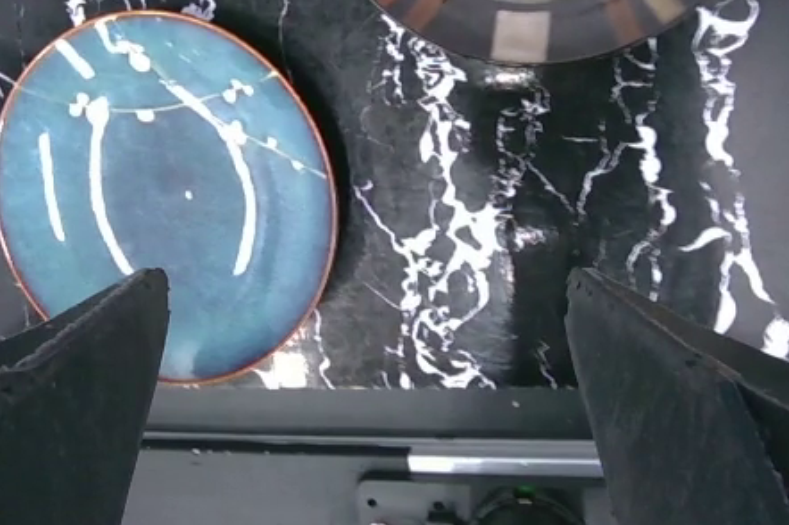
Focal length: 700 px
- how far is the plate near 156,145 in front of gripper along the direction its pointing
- The plate near 156,145 is 20.3 cm ahead.
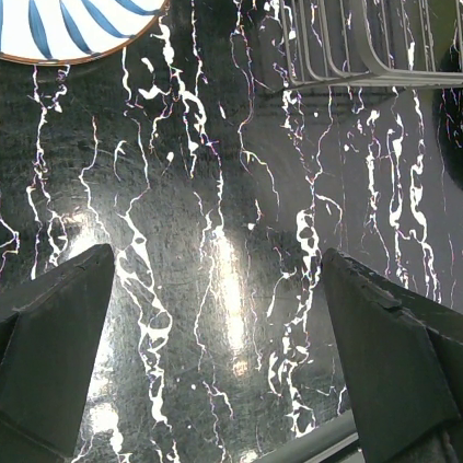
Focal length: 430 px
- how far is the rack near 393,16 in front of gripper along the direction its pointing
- The rack is 37.2 cm ahead.
